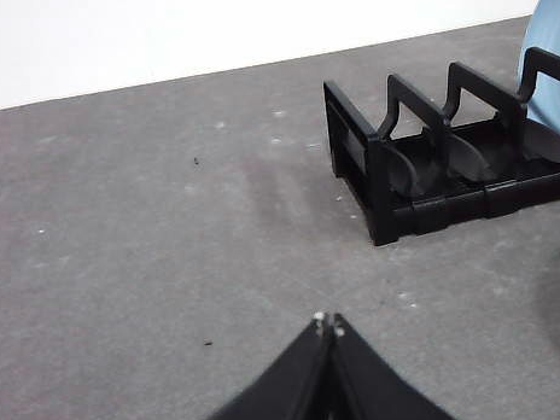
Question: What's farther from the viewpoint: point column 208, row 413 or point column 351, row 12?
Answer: Point column 351, row 12 sits farther back.

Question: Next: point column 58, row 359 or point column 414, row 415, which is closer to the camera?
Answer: Point column 414, row 415 is nearer.

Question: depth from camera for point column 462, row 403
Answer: Looks like 24.6 cm.

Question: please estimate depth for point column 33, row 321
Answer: Close to 34.9 cm.

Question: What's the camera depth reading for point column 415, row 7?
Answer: Around 76.9 cm.

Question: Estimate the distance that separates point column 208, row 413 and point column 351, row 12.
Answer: I'd say 63.1 cm.

